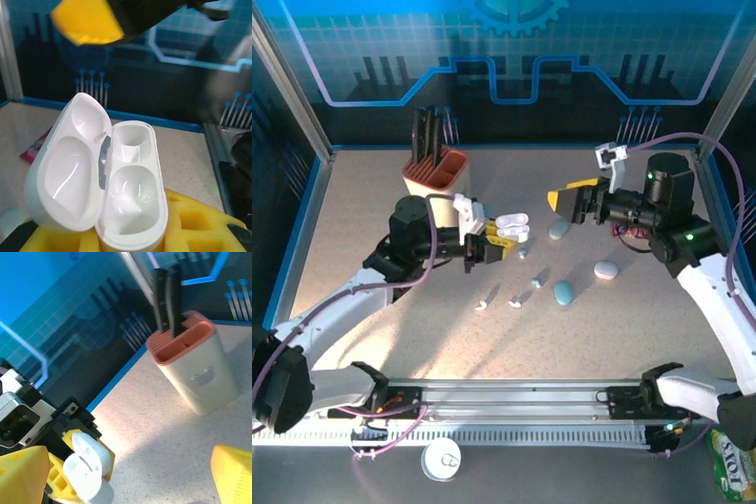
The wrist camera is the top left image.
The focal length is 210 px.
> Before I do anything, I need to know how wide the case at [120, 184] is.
Roughly 4.0 cm
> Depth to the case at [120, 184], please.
Roughly 6.9 cm
